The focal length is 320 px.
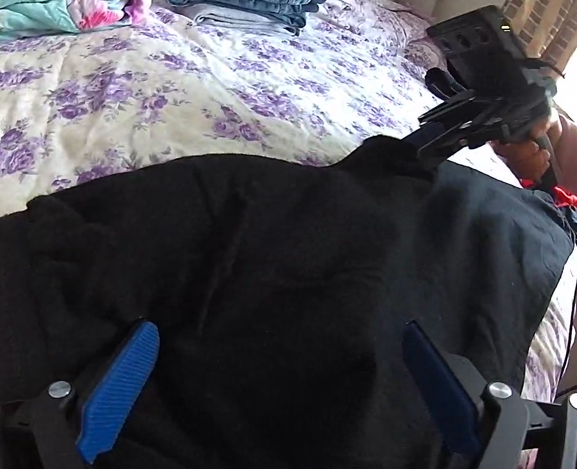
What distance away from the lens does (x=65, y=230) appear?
0.108m

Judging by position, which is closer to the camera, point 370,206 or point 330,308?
point 330,308

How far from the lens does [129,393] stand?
8.0cm

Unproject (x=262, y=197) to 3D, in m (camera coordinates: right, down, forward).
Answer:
(-0.013, -0.018, 0.158)

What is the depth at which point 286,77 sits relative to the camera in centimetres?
35.2

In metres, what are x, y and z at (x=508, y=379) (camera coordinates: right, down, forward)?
(0.155, 0.101, 0.168)

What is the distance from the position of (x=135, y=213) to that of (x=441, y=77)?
850mm

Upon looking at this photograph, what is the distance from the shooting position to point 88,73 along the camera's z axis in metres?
0.195

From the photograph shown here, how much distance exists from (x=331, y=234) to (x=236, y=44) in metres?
0.332

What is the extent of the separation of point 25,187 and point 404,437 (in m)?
0.218

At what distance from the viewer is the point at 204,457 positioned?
0.088m

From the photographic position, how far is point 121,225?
119 mm

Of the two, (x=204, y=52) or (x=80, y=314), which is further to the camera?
(x=204, y=52)

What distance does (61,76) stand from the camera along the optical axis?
0.184 metres

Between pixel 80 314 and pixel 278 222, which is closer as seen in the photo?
pixel 80 314

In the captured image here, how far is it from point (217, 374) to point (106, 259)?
0.061m

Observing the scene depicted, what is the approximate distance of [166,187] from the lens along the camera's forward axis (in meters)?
0.135
